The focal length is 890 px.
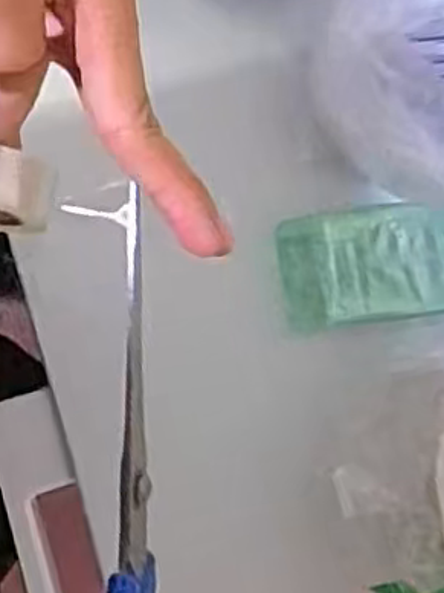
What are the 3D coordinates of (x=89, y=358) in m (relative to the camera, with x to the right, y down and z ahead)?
(-0.084, 0.037, 0.566)

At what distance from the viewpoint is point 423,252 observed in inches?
22.63

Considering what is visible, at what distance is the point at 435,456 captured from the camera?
474mm

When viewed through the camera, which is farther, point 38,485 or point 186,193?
point 38,485

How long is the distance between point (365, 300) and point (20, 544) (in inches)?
9.99

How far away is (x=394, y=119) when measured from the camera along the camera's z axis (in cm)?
50.3

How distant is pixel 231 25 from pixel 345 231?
151 millimetres

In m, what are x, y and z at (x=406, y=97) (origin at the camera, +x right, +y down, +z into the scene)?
(0.106, -0.114, 0.506)

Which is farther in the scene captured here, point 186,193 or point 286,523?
point 286,523

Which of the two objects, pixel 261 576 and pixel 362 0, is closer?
pixel 362 0

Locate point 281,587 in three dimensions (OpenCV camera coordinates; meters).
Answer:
(0.034, 0.169, 0.567)

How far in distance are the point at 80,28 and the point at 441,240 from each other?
37.4 cm

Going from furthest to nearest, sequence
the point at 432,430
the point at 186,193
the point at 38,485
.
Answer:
the point at 38,485
the point at 432,430
the point at 186,193

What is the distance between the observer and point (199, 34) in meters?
0.567

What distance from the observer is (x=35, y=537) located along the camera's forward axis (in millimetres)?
558

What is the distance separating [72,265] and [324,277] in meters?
0.155

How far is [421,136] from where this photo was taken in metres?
0.518

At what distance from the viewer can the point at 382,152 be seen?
1.733 ft

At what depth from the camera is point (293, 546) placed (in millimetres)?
576

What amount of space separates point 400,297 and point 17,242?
0.784 feet

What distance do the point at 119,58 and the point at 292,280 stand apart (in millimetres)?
319

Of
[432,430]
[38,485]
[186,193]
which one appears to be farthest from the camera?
[38,485]

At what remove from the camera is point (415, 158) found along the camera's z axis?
526 mm
